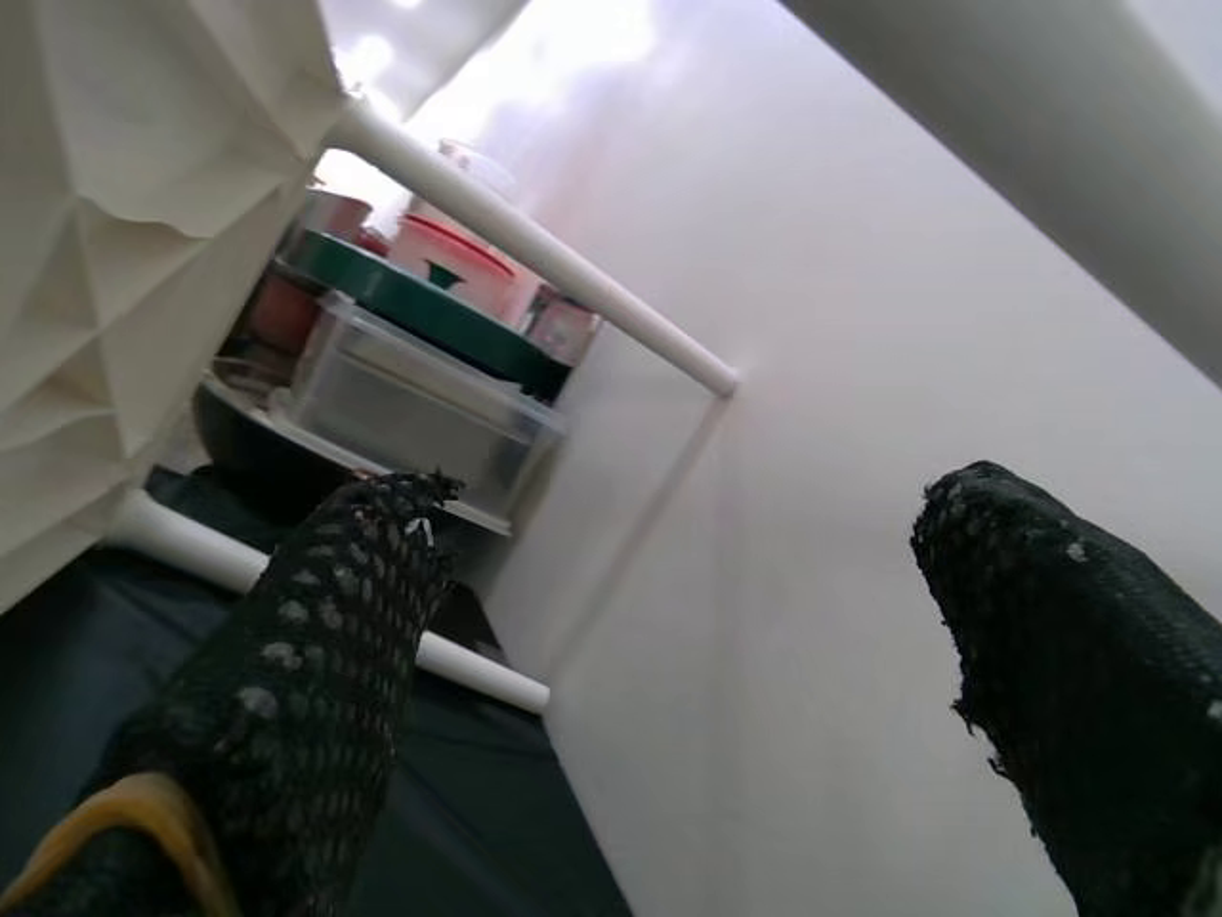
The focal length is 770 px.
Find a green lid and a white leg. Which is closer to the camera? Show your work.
Green lid: pixel (388, 291), depth ≈ 84.8 cm
White leg: pixel (149, 530), depth ≈ 57.3 cm
Depths: 57.3 < 84.8
Closer to the camera: white leg
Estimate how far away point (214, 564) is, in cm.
60.8
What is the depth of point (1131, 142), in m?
0.13
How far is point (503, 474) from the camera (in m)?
0.91
